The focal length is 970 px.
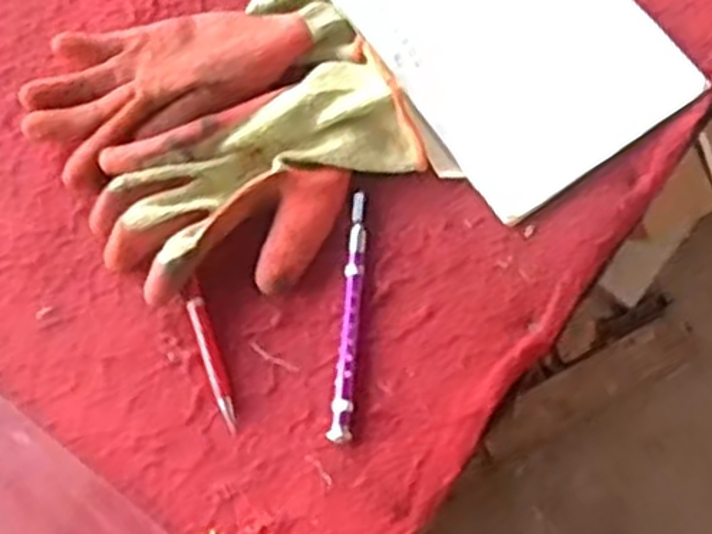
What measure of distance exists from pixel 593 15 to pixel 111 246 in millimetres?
376

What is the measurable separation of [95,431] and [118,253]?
117 millimetres

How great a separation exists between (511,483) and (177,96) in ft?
3.129

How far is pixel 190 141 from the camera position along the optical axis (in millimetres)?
654

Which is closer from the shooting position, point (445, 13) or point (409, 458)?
point (409, 458)

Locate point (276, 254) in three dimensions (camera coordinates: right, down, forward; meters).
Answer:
(-0.052, -0.008, 0.637)

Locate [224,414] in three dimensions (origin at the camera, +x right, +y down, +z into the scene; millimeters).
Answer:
(-84, 94, 622)

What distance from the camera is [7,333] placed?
2.143 feet

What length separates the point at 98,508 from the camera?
23.99 inches

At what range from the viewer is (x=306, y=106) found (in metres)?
0.647

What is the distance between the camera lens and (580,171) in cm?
65.8

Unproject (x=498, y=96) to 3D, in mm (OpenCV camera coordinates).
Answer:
(100, -119, 677)

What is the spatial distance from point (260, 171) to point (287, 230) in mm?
53

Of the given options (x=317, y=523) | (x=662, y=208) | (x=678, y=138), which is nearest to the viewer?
(x=317, y=523)

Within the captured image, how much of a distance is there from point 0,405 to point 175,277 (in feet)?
0.476

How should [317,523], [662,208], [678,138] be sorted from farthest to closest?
[662,208], [678,138], [317,523]

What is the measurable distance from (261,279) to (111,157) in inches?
5.14

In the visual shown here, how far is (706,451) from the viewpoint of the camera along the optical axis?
4.741 ft

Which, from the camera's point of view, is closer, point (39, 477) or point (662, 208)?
point (39, 477)

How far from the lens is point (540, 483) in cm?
142.5

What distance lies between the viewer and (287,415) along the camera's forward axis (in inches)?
24.47

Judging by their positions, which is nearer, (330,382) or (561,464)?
(330,382)

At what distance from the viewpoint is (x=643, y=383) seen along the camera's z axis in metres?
1.474
